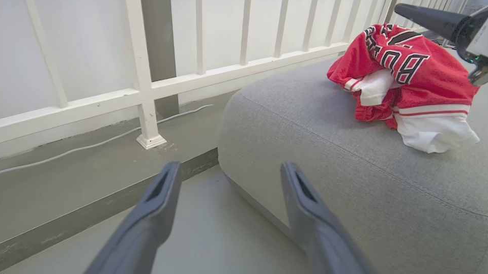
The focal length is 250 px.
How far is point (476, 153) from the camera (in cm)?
35.2
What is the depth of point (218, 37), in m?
1.020
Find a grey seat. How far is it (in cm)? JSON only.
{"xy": [425, 206], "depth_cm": 32.4}
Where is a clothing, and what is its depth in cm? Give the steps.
Position in the image: (402, 75)
Edges: (344, 54), (466, 117)
Size in pixels = sqrt((466 - 344)**2 + (117 - 54)**2) = 137 px
Real size ~ 18.6 cm
Depth = focal length * real size / size in pixels = 250 * 18.6 / 137 = 33.9 cm
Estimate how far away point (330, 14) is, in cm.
120.4
